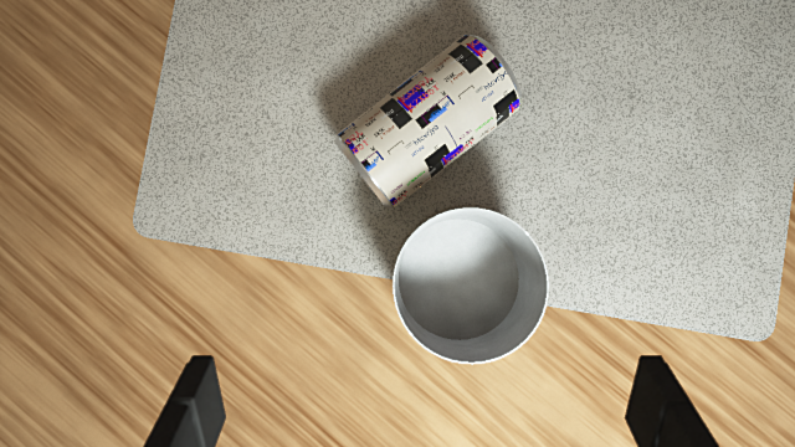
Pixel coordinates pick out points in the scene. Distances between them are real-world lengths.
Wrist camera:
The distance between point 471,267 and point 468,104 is 122mm.
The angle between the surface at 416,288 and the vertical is 90 degrees.
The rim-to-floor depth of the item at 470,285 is 79mm.
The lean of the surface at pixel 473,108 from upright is 60 degrees.
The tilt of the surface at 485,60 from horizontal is 6 degrees.
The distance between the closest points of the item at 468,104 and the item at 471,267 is 23mm.
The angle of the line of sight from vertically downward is 3 degrees.
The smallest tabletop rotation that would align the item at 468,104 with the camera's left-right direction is 38 degrees.
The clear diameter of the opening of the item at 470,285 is 92mm.
